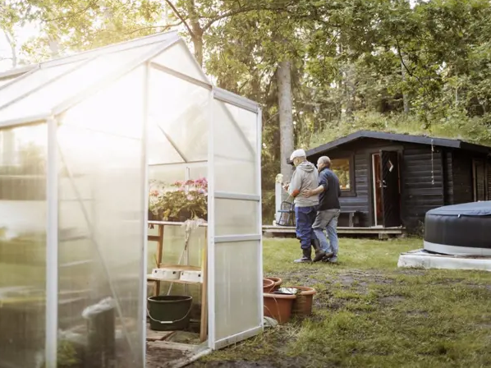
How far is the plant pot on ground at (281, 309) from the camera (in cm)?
528.9
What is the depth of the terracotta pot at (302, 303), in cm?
540.2
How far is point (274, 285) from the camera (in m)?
5.562
